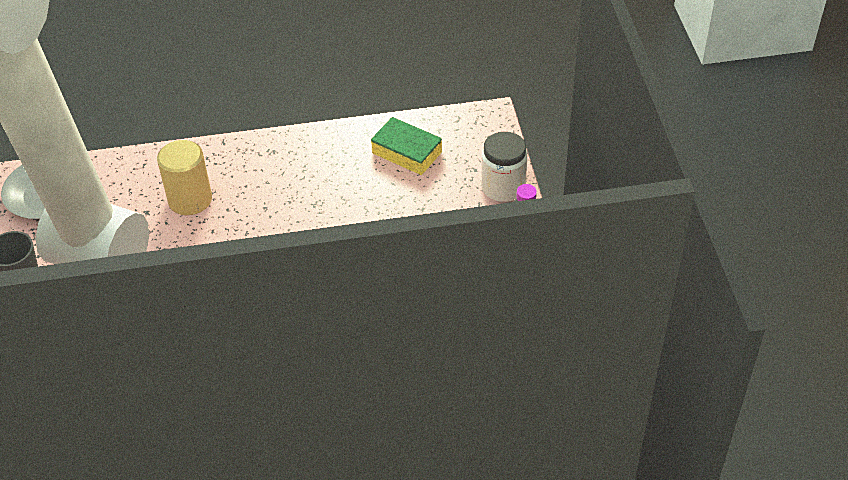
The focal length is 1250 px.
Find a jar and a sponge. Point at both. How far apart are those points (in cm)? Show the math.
Jar: pixel (503, 166), depth ≈ 202.3 cm
Sponge: pixel (406, 145), depth ≈ 212.9 cm
Difference in the image plane ≈ 16.4 cm
Depth difference = 212.9 - 202.3 = 10.6 cm
Straight-line distance = √(difference in the image plane² + depth difference²) = √(16.4² + 10.6²) = 19.5 cm
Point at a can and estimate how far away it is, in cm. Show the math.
Position in the image: (184, 177)
Opposite edges: (176, 141), (194, 213)
Apparent size = √((194 - 176)² + (213 - 141)²) = 74 px
Actual size ≈ 12.3 cm
Depth = focal length · actual size / apparent size = 1250 · 12.3 / 74 = 207.8 cm
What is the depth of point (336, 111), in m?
3.276
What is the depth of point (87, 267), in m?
1.258
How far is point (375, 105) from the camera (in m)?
3.288
